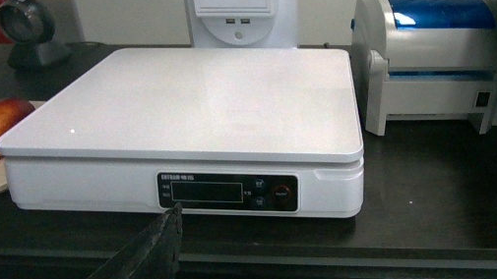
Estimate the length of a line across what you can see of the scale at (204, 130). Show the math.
Real size ≈ 34.9 cm
Edge pixels: (13, 128), (360, 133)
Size in pixels = √((360 - 13)² + (133 - 128)²) = 347 px
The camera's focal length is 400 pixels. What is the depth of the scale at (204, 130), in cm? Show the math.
Depth = focal length × real size / size in pixels = 400 × 34.9 / 347 = 40.2 cm
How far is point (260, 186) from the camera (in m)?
0.367
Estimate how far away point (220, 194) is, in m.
0.369
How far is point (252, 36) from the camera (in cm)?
65.9
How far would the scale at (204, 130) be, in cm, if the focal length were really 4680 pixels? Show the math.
Depth = focal length × real size / size in pixels = 4680 × 34.9 / 347 = 470.7 cm
